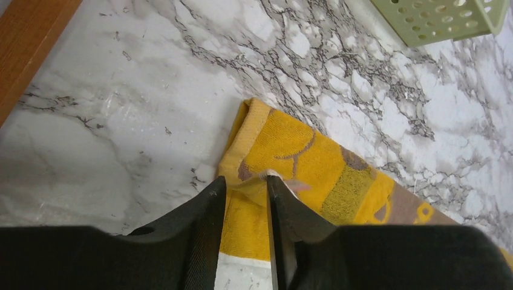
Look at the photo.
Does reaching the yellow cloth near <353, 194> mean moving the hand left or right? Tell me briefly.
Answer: Right!
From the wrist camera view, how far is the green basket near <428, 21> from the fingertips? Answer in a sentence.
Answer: I'd put it at 0.267m.
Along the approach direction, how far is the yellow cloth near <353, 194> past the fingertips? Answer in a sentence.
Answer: That'd be 0.049m.
